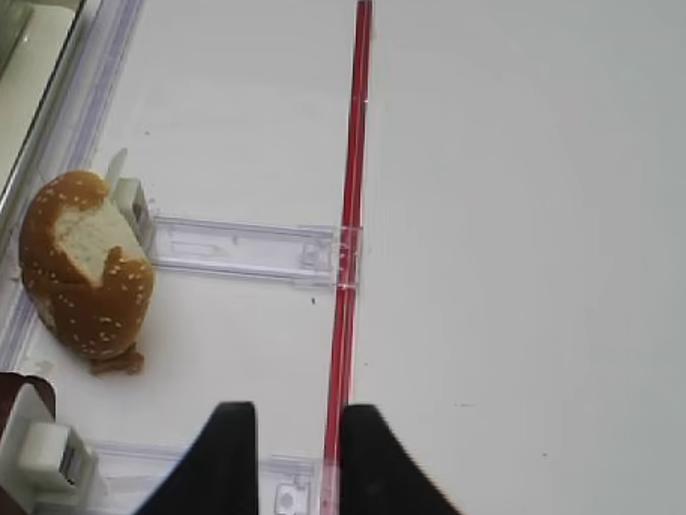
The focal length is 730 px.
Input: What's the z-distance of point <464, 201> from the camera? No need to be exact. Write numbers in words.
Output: Four hundred thirty-six millimetres
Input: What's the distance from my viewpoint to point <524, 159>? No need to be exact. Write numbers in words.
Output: Four hundred fifty-eight millimetres
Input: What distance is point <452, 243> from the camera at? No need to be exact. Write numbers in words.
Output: Four hundred eighteen millimetres
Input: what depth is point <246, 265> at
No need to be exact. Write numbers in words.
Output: Three hundred ninety-seven millimetres
